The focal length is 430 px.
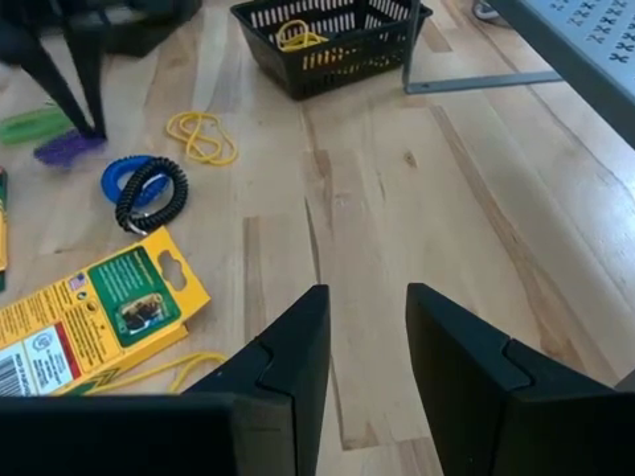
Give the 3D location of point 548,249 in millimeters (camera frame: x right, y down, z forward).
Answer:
(147, 7, 267)

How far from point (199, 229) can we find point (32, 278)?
0.335ft

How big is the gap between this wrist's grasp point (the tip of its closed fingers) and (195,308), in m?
0.152

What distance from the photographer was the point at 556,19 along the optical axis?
17.8 cm

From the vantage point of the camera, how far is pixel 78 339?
22.8cm

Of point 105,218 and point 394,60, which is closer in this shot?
point 105,218

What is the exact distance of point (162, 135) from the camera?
14.15 inches

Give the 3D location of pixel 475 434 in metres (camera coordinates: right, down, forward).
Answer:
(0.026, 0.032, 0.068)

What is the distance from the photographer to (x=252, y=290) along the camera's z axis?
256mm

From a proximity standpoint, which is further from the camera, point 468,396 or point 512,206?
point 512,206

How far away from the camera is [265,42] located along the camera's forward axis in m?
0.363

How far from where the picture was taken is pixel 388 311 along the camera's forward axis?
24.3cm

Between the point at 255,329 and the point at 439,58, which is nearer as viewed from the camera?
the point at 255,329

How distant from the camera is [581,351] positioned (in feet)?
0.727

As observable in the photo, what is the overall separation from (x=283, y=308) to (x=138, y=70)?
319 mm

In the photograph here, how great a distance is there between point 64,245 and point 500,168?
309 mm

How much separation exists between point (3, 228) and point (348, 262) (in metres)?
0.226

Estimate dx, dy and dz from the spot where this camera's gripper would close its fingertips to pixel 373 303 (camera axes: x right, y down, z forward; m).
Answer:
(0.017, 0.020, 0.139)

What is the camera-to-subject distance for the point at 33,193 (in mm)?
318

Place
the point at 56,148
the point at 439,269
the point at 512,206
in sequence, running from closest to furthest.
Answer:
the point at 439,269, the point at 512,206, the point at 56,148

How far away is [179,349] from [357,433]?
10.3 cm

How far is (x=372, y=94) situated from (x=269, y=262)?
20.6 centimetres

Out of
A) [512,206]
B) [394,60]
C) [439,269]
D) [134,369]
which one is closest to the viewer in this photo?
[134,369]

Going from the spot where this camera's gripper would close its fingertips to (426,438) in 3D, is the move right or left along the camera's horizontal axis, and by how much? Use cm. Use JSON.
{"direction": "right", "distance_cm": 3.6}

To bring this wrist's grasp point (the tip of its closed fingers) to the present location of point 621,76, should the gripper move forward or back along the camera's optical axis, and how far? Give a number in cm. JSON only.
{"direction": "forward", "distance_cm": 3.9}

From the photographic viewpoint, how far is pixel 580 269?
25.6cm

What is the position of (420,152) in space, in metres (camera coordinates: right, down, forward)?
(0.081, -0.067, 0.334)
